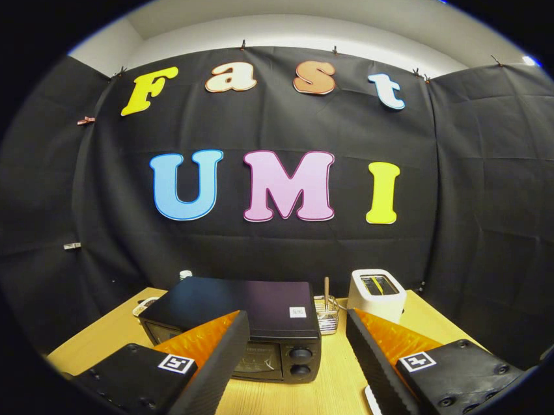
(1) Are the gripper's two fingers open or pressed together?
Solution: The gripper's two fingers are open, with a gap between them.
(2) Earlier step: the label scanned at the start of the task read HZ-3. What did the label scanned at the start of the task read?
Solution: HZ-3
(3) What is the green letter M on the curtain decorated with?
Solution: The letter M on the curtain is pink or purple, not green, and it has only a darker outline.
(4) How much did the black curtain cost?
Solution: The photo doesn't show the price of the black curtain, so I can't tell.
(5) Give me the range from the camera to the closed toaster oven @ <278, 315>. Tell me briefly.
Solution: Looks like 32.6 cm.
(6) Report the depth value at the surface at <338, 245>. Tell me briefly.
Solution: 83.4 cm or so.
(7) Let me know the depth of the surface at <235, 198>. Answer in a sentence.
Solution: It's roughly 82.2 cm from the lens.
